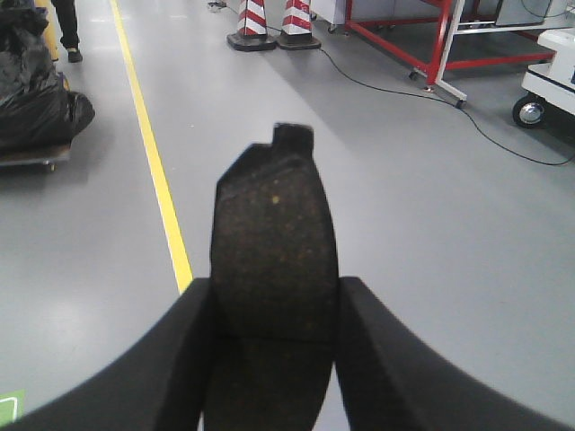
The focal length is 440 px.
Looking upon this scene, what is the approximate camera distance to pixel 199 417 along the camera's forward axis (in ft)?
0.339

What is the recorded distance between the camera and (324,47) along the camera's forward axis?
3.675 m

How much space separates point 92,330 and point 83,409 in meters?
1.422

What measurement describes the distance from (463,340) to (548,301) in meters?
0.380

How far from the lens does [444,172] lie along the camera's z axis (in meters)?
2.142

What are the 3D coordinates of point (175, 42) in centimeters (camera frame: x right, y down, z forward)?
(-81.8, -124.6, 360.3)

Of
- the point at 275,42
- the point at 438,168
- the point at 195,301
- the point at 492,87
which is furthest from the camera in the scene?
the point at 275,42

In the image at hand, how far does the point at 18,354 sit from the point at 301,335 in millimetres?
1432

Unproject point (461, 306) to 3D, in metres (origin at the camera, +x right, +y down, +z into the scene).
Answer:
(0.609, 0.365, 1.467)

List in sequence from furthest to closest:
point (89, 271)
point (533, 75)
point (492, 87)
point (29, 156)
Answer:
point (492, 87)
point (533, 75)
point (29, 156)
point (89, 271)

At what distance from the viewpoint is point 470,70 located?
3.278 m

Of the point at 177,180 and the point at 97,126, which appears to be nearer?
the point at 177,180

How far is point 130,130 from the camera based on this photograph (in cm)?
236.9

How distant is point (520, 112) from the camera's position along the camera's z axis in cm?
251.3

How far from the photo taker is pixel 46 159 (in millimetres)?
1825

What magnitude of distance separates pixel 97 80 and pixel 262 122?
1.214 metres

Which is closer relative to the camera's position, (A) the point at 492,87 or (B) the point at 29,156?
(B) the point at 29,156

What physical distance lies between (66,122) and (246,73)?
1.523 m

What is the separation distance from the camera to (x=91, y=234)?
5.535ft

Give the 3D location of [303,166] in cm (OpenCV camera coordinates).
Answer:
(0.7, -0.8, 11.5)

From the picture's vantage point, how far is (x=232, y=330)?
0.370ft

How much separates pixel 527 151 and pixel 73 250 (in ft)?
7.237

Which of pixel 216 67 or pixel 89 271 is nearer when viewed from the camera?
pixel 89 271
